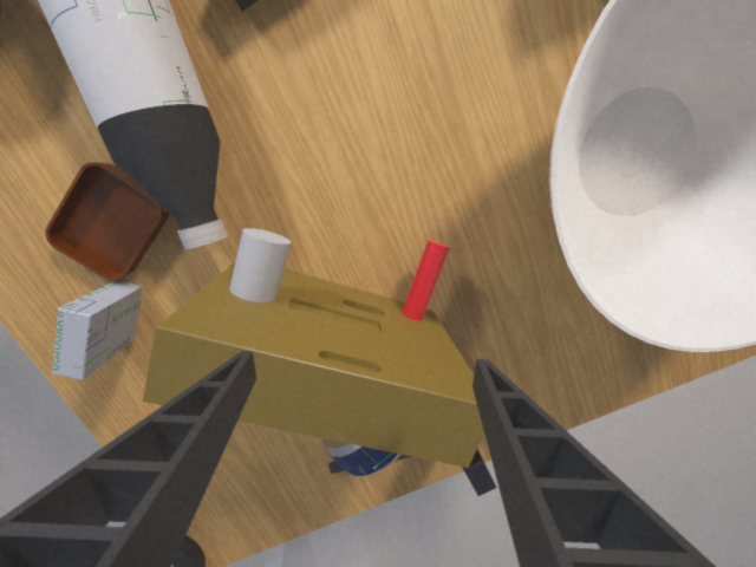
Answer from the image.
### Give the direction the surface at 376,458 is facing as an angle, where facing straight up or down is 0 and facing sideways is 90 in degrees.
1

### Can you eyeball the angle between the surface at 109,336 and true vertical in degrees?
0

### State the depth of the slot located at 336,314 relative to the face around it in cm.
0.3

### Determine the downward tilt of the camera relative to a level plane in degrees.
72

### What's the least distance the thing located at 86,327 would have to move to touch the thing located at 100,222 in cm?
0.4

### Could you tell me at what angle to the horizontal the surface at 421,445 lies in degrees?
0

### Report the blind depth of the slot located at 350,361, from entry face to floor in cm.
0.4

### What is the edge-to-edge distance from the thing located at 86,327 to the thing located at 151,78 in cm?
6.5

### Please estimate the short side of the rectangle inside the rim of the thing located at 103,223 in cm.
5.6

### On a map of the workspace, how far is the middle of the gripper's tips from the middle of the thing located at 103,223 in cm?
18.7

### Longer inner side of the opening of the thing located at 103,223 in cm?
7.1

